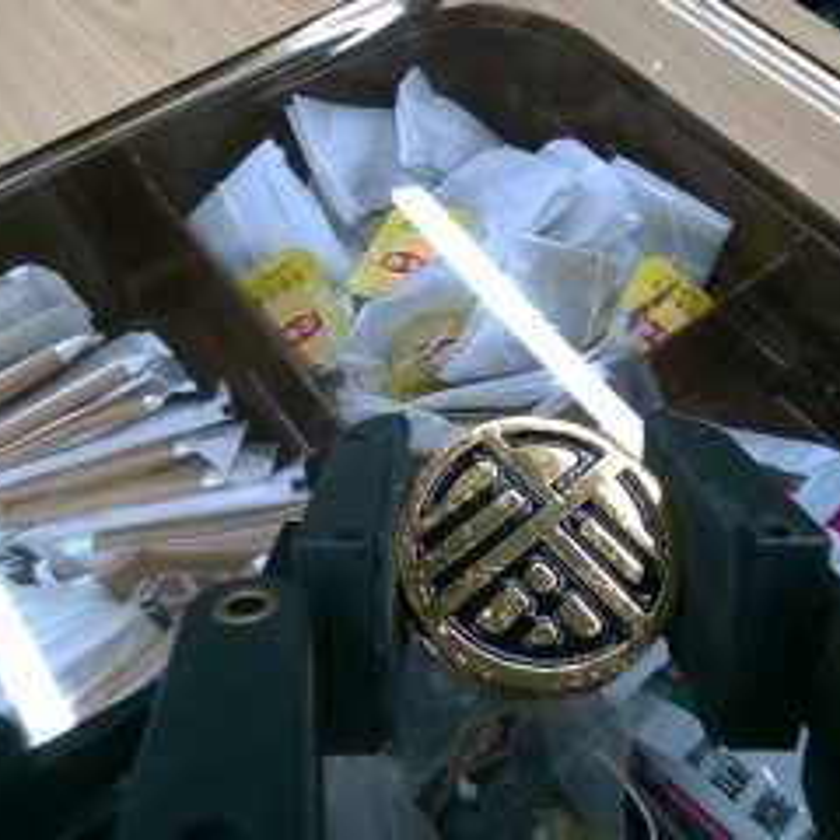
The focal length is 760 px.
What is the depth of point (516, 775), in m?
0.129
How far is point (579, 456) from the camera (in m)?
0.090
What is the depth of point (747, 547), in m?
0.072
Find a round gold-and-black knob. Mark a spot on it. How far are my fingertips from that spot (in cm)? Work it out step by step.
Where the fingertips would meet: at (520, 464), depth ≈ 11.2 cm
Round gold-and-black knob: at (537, 554), depth ≈ 8.4 cm
Forward = object depth − fingertip depth = 8.4 − 11.2 = -2.8 cm
Right of the fingertips ≈ 0.0 cm
Down from the fingertips ≈ 0.8 cm
Distance = √(forward² + right² + down²) = √((-2.8)² + 0.0² + 0.8²) = 2.9 cm
